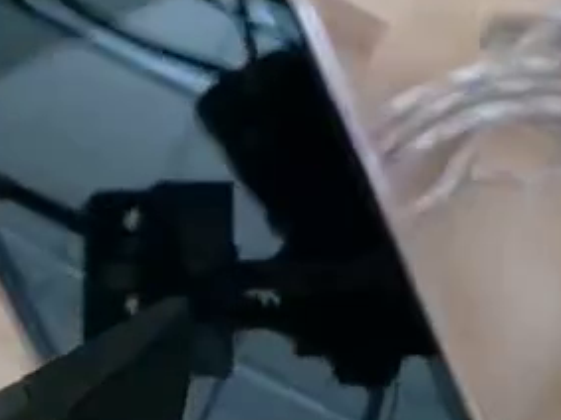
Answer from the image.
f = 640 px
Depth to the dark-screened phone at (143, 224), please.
4.4 inches
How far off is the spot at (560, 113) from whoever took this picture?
4.7 inches
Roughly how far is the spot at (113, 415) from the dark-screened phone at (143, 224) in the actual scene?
1.7 inches
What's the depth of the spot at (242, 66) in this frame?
4.2 inches
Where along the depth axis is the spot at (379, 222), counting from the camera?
4.3 inches
